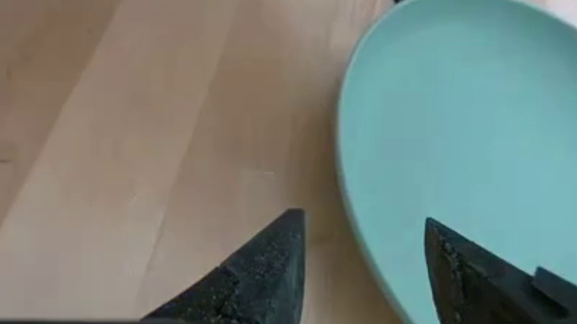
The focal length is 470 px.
Checking: how far is the teal plate at (x=527, y=158) from the spot at pixel (x=395, y=45) (centimeters)? Tell me briefly.
Answer: Around 8.2 cm.
The spot at pixel (x=438, y=171) or the spot at pixel (x=474, y=56): which one is nearer the camera? Tell me briefly.
Answer: Closer: the spot at pixel (x=438, y=171)
How far off is the spot at pixel (x=310, y=92) from the spot at pixel (x=142, y=245) (centimeters)? Tell me briefly.
Answer: Around 9.6 cm, point to point.
How far back from the lens is the spot at pixel (x=250, y=270) (centimeters)? Tell me briefly.
Answer: Around 7.5 cm.
How far away from the viewer does the teal plate at (x=527, y=158) sit (centimeters)? Tell me briefly.
Answer: Looks like 21.1 cm.
For this image, is the camera closer to the spot at pixel (x=395, y=45) or not, when compared with the spot at pixel (x=142, y=245)? Write 1 for yes and 0 for no.
Answer: 0
